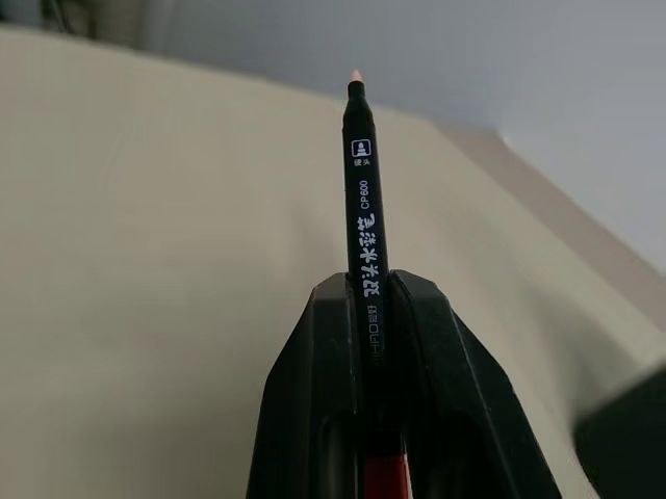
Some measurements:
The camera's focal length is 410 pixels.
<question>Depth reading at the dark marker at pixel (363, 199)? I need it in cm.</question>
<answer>about 9.6 cm</answer>
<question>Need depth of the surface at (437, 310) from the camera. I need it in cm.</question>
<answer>about 7.2 cm</answer>
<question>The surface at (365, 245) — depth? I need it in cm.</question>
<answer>about 9.0 cm</answer>
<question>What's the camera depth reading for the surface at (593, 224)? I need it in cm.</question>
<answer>about 57.1 cm</answer>
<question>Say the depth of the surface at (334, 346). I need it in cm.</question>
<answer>about 6.5 cm</answer>
